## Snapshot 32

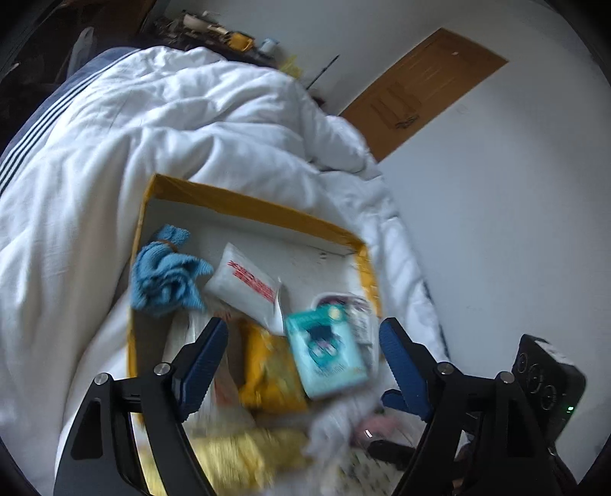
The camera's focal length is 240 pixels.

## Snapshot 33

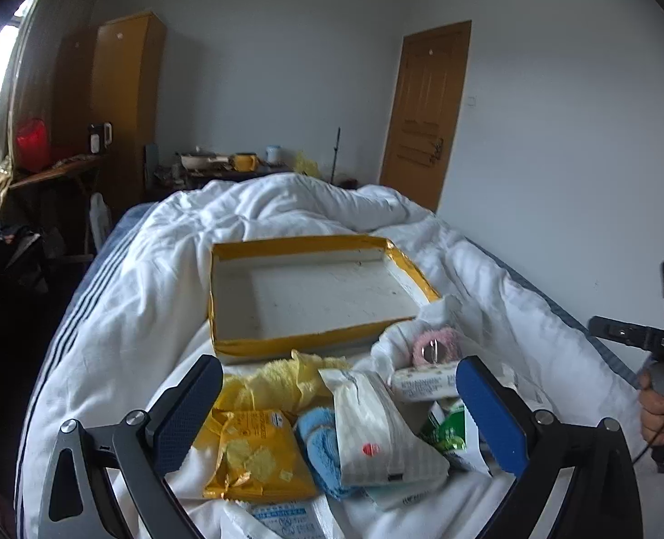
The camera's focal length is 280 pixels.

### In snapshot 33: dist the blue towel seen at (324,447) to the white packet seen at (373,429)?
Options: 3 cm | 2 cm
3 cm

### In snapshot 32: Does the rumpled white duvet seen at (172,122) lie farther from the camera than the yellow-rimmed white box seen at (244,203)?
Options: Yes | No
Yes

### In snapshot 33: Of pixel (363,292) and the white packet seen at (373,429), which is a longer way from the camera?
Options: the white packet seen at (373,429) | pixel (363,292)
pixel (363,292)

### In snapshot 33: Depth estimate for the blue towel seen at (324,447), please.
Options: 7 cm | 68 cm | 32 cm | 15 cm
15 cm

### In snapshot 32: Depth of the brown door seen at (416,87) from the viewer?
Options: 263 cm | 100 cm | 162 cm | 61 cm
162 cm

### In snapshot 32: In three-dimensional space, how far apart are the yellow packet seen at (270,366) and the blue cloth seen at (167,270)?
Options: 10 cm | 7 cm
10 cm

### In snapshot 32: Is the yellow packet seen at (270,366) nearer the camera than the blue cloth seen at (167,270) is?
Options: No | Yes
No

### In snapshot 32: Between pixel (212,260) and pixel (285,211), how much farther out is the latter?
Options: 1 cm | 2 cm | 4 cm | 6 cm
4 cm

